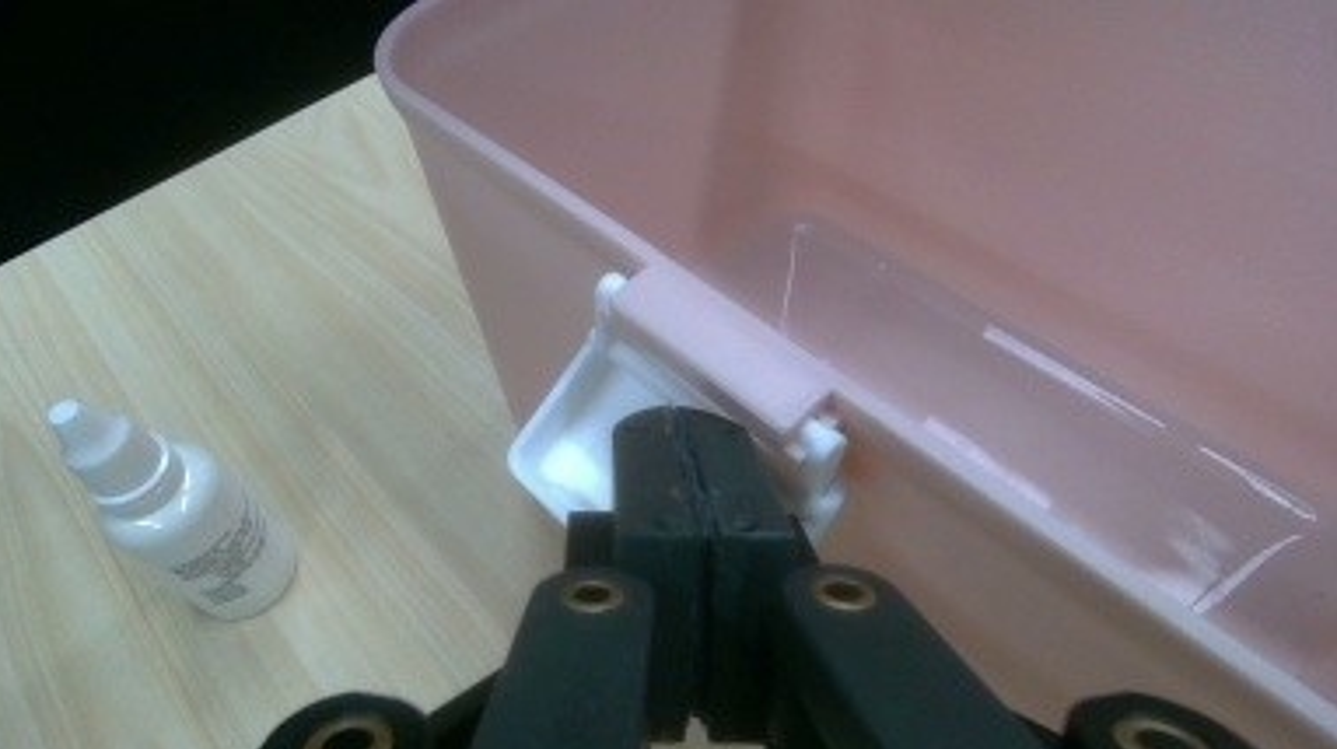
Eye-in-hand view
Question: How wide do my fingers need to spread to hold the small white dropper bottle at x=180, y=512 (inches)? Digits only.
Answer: 1.2

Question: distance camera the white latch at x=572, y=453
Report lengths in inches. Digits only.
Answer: 4.2

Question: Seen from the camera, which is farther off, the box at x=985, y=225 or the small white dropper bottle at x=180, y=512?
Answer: box

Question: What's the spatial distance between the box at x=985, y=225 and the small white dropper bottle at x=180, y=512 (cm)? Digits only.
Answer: 25.7

